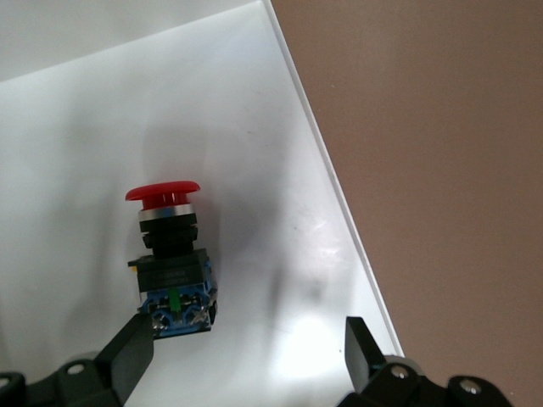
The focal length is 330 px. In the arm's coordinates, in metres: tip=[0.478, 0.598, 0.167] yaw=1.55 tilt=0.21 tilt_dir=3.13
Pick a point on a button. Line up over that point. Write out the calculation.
Button: at (172, 259)
Going straight down, the gripper lands at: (255, 309)
Gap right in the picture ≈ -0.042 m
Gap up in the picture ≈ 0.032 m
Picture right, in the arm's axes = (cos(yaw), sin(yaw)) = (cos(1.55), sin(1.55)) = (0.021, 1.000)
Picture up, in the arm's axes = (-sin(yaw), cos(yaw)) = (-1.000, 0.021)
Move = gap right × picture right + gap up × picture up = -0.042 × (0.021, 1.000) + 0.032 × (-1.000, 0.021) = (-0.033, -0.041) m
Goal = tip + move = (0.478, 0.598) + (-0.033, -0.041) = (0.445, 0.557) m
Distance to move = √((-0.033)² + (-0.041)²) = 0.053 m
Lined up to begin with (within 0.02 m)? 0.053 ≥ 0.02, so no
